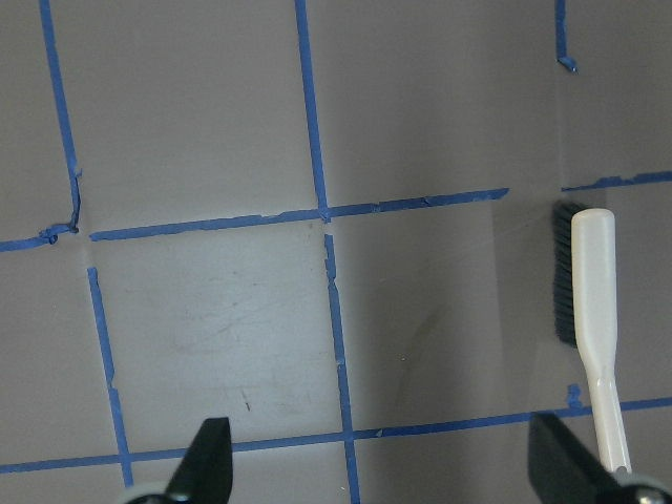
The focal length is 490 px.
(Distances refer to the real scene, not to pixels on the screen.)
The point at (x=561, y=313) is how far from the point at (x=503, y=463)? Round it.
7 in.
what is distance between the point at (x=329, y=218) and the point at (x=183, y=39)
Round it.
9 in.
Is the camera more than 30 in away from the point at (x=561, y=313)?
No.
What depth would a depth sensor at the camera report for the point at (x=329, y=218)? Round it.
19 in.
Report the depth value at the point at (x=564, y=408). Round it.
20 in.
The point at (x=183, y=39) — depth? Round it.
18 in.
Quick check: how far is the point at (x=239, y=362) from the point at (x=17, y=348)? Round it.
9 in.
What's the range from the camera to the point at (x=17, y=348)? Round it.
20 in.
